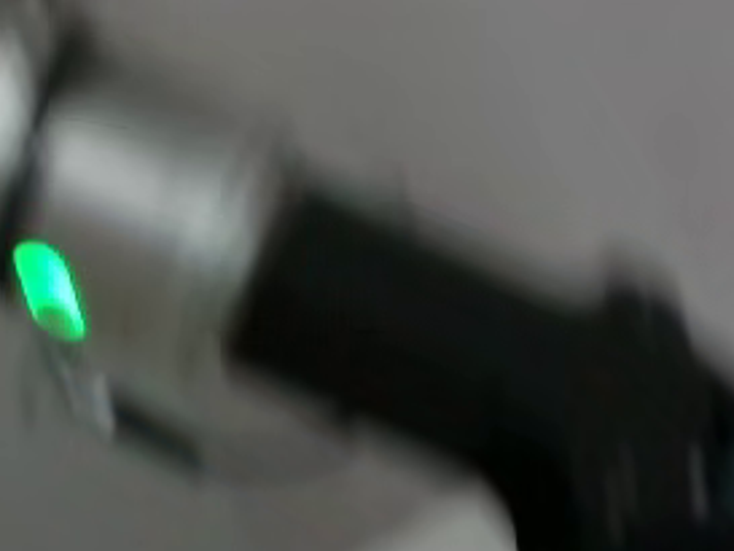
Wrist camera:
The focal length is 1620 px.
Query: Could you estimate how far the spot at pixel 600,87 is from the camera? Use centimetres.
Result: 71.8cm
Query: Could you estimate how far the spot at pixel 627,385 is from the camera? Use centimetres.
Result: 39.5cm
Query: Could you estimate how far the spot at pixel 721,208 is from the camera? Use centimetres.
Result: 69.4cm
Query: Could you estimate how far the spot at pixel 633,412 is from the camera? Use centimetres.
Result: 39.3cm
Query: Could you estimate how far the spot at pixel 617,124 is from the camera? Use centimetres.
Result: 72.2cm
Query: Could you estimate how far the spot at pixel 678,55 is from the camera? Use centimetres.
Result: 67.0cm
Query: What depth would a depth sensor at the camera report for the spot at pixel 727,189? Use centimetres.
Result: 68.7cm
